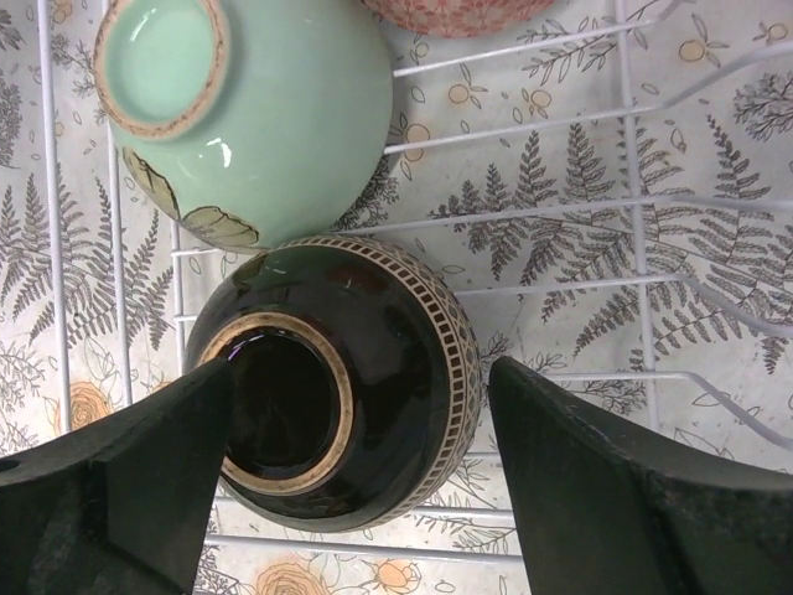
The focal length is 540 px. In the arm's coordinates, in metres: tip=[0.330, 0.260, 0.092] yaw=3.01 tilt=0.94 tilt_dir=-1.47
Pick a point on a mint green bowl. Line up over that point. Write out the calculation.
Mint green bowl: at (243, 83)
Spot straight below the gripper: (360, 369)
Gap right in the image ≈ -0.038 m
Gap up in the image ≈ 0.088 m
Image right, in the arm's axes = (cos(yaw), sin(yaw)) = (cos(3.01), sin(3.01)) = (-0.991, 0.131)
Image up, in the arm's axes = (-sin(yaw), cos(yaw)) = (-0.131, -0.991)
Move = gap right * image right + gap up * image up = -0.038 * (-0.991, 0.131) + 0.088 * (-0.131, -0.991) = (0.026, -0.092) m
New position = tip + move = (0.330, 0.260) + (0.026, -0.092) = (0.356, 0.168) m
Distance to move = sqrt(0.026^2 + (-0.092)^2) = 0.096 m
Already lined up (within 0.02 m)? 0.096 >= 0.02, so no
